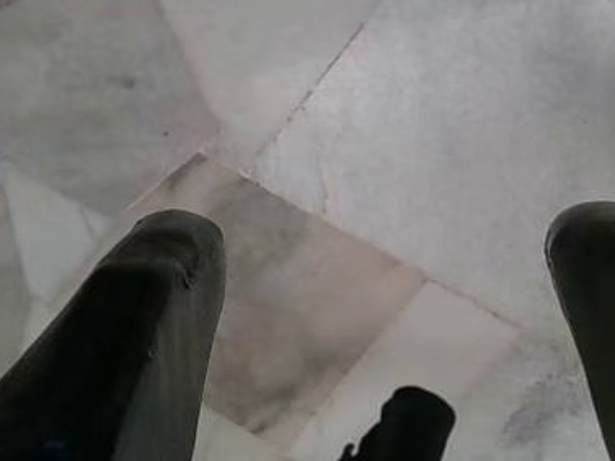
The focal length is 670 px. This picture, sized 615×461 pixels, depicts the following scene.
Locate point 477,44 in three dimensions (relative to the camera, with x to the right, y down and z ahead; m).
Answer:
(0.166, -0.182, 0.637)

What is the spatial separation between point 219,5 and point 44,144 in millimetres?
301

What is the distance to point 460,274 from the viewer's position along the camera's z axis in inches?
28.06

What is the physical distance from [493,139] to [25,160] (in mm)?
577

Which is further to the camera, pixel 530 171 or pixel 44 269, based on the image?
pixel 44 269

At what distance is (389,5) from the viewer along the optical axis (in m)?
0.65

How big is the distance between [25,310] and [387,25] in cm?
61.2

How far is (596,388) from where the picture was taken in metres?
0.09

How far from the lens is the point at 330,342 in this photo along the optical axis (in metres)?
0.79

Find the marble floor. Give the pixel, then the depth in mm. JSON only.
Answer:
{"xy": [475, 56], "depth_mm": 641}

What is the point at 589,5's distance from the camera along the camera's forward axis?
23.37 inches

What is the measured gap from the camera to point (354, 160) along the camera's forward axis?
0.71 meters

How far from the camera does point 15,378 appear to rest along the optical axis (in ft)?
0.23

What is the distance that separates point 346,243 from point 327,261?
0.110 feet

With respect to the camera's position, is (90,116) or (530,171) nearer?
(530,171)

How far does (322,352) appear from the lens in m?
0.80

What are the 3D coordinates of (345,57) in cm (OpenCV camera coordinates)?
(3.9, -17.9, 68.4)
